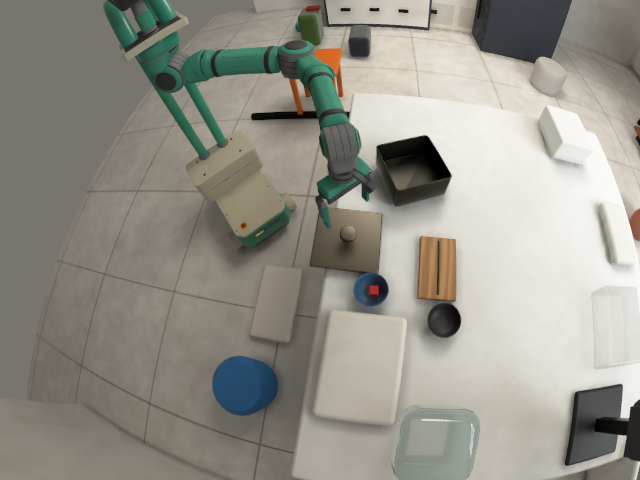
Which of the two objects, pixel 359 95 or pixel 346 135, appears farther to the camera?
pixel 359 95

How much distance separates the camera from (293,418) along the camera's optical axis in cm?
140.3

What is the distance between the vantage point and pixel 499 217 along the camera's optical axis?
0.973m

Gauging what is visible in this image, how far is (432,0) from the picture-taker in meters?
2.512

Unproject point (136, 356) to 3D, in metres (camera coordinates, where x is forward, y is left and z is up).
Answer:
(1.650, 1.268, -0.805)

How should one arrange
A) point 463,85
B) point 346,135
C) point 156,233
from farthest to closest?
point 463,85 > point 156,233 > point 346,135

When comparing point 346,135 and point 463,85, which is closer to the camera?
point 346,135

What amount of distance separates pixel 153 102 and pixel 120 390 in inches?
122.75

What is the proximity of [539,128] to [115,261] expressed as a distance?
3.016 m

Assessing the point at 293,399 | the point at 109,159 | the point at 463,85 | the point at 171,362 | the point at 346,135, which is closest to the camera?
the point at 346,135

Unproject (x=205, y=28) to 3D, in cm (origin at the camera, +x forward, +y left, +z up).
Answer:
(375.6, 190.5, 351.8)

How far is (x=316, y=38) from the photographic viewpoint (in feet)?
9.062

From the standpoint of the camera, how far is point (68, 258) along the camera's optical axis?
2114 millimetres

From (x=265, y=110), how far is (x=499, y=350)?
2504 millimetres

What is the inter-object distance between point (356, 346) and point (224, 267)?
1260mm

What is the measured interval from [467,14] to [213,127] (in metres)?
3.356

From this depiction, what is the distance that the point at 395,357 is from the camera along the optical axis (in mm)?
797

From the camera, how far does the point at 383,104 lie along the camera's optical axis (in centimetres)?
129.3

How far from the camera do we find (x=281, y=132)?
2.293m

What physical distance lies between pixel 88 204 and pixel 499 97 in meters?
4.211

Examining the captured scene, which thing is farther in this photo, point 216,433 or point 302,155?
point 302,155

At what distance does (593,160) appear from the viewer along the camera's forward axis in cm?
101.6

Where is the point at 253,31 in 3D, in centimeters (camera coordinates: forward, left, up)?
(333.2, 93.1, 291.8)
